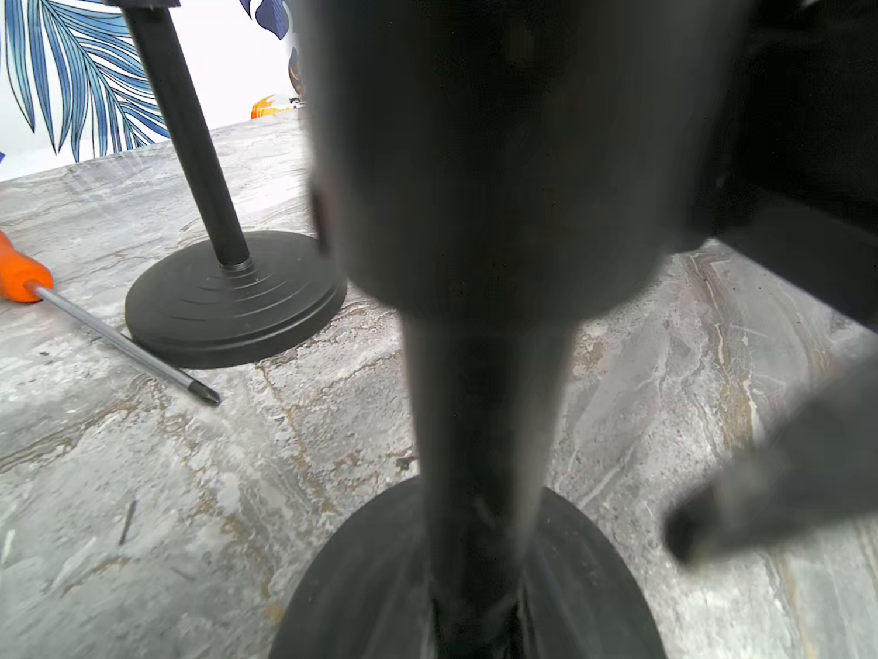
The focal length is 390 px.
With y pointing up, when moving the mouse from the screwdriver near (x=25, y=281) to the thin black pole near (x=154, y=42), is the vertical offset positive or negative?
a. positive
b. negative
a.
Because of the thin black pole near (x=154, y=42), which side of the frame is the risky lane, left or right?
a. left
b. right
a.
Turning the image 90 degrees clockwise, in which half would the screwdriver near (x=25, y=281) land, bottom or top?
a. bottom
b. top
b.
Which border of the image, left or right, is farther from the stand near (x=239, y=296)?
a. right
b. left
a.
